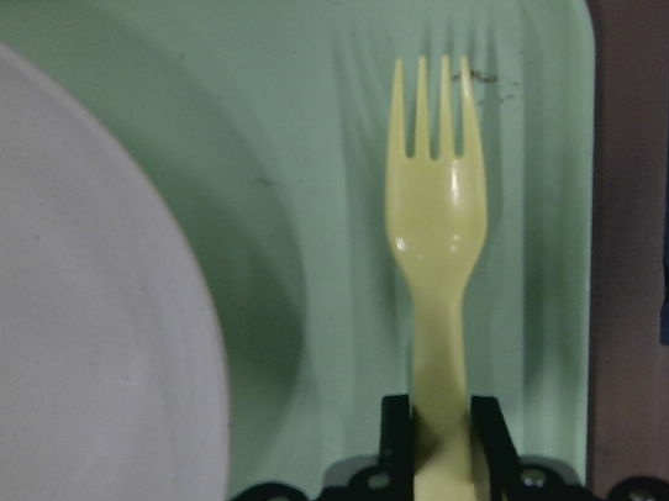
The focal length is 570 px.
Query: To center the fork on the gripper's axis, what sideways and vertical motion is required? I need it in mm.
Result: Roughly 2 mm left and 68 mm up.
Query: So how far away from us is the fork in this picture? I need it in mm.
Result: The fork sits about 147 mm away.
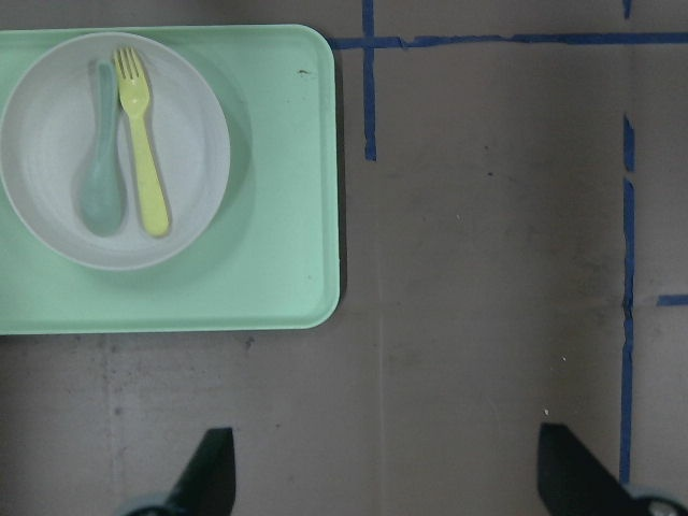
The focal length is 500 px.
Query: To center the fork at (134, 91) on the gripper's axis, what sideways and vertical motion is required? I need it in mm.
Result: Roughly 200 mm left and 175 mm up.
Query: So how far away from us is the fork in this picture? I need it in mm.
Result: The fork sits about 436 mm away.
